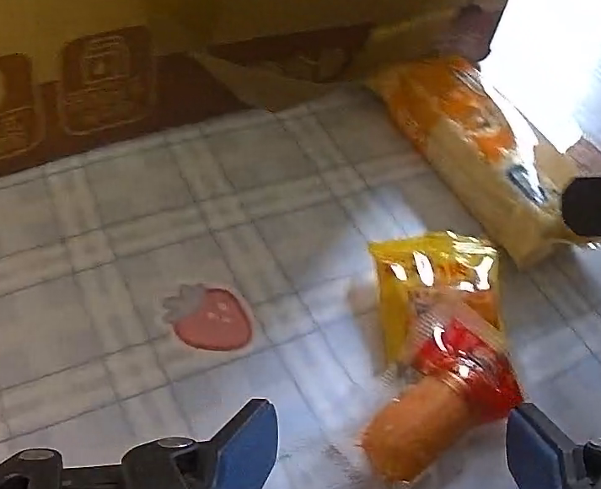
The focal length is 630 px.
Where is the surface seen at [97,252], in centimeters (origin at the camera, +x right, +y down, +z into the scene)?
(-7.1, 0.2, 21.1)

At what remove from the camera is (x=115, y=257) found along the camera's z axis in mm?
210

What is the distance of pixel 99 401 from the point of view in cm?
17.5

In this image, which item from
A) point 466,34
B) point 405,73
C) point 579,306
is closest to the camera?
point 579,306

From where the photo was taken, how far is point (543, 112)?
0.308m

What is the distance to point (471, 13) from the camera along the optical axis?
0.286 metres

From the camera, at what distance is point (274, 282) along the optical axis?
213 mm

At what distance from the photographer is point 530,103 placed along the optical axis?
1.020 feet

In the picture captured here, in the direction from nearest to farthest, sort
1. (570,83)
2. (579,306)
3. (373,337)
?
(373,337) → (579,306) → (570,83)

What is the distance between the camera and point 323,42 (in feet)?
0.823

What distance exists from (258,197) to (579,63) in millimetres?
241

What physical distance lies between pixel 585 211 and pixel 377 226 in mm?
84

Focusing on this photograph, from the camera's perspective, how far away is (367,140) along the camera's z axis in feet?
0.884

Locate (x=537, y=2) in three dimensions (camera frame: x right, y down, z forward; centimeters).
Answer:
(16.7, -17.7, 40.9)

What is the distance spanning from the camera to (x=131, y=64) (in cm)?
21.6

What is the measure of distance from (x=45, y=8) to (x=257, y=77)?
9.5cm

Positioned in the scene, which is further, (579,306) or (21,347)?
(579,306)

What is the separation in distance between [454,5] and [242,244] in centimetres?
15.4

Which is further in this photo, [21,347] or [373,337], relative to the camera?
[373,337]

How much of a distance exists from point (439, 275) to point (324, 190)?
2.57 inches

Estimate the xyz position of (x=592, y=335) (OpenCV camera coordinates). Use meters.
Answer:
(0.108, 0.034, 0.214)

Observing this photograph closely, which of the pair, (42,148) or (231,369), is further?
(42,148)
